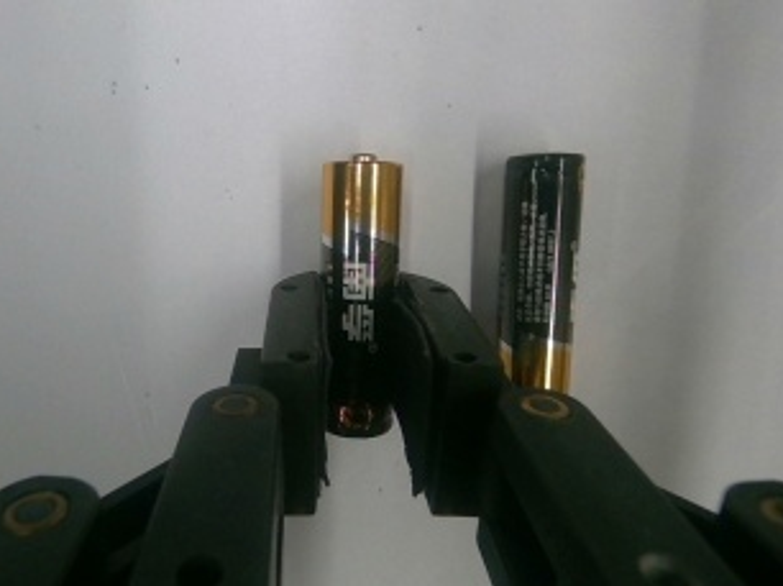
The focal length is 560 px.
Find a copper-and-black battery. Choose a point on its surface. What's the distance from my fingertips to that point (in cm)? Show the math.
Where the fingertips would meet: pixel (357, 339), depth ≈ 11.2 cm
Copper-and-black battery: pixel (543, 198), depth ≈ 10.2 cm
Forward = object depth − fingertip depth = 10.2 − 11.2 = -1.0 cm
Right of the fingertips ≈ 3.3 cm
Down from the fingertips ≈ -2.6 cm
Straight-line distance = √(forward² + right² + down²) = √((-1.0)² + 3.3² + (-2.6)²) = 4.3 cm
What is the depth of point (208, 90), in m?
0.107
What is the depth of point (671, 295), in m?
0.122
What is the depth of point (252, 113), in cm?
10.9
